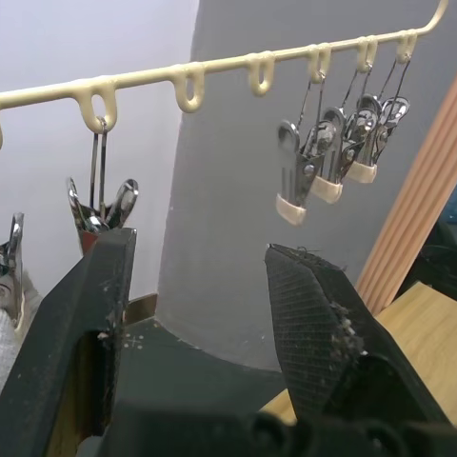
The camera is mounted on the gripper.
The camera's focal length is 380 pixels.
Query: longest dimension the cream-padded metal clip near (260, 62)
[cm]
Result: Approx. 2.2 cm.
